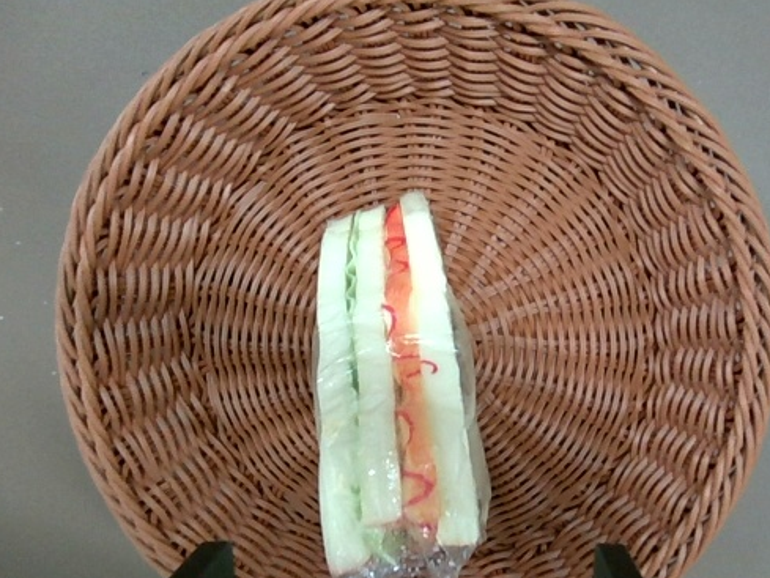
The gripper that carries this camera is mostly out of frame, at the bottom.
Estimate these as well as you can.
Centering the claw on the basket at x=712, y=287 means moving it 4.5 inches right and 2.6 inches up.
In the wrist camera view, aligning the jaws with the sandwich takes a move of 0.4 inches left and 1.3 inches up.
